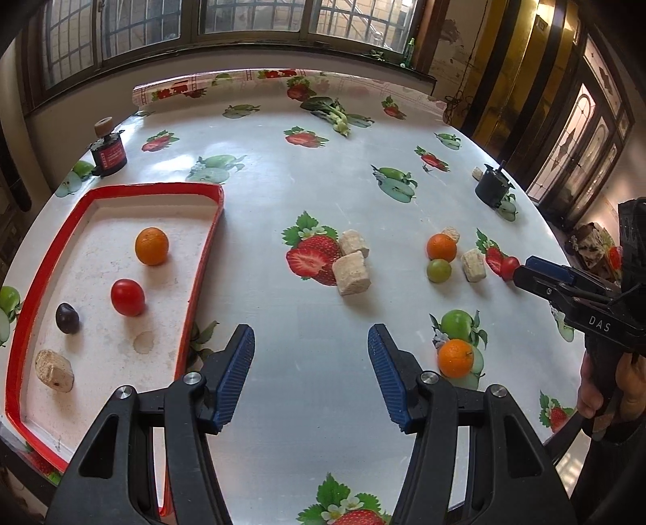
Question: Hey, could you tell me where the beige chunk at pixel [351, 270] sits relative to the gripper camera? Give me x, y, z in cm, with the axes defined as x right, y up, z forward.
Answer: (3.4, -0.5, 20.7)

